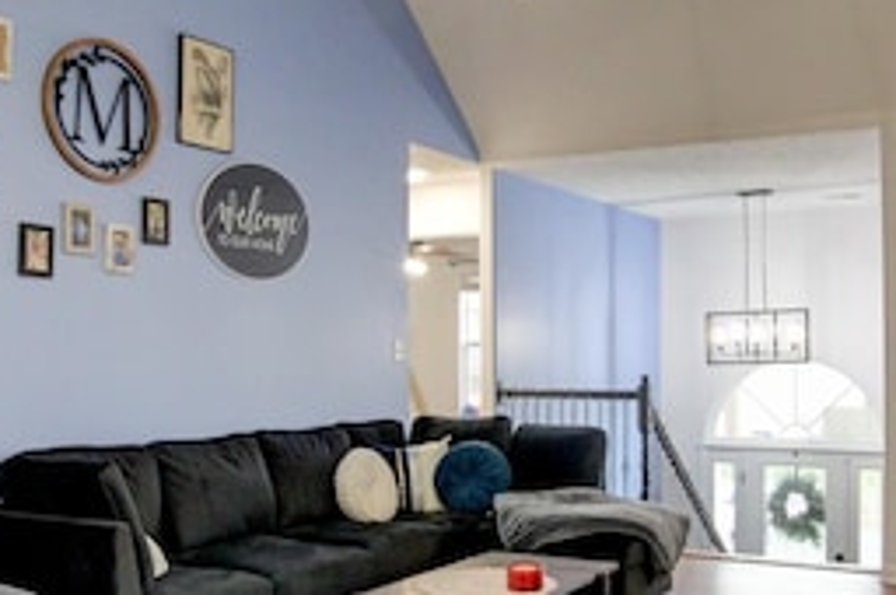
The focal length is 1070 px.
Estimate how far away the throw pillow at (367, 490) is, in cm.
508.2
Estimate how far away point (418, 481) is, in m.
5.359
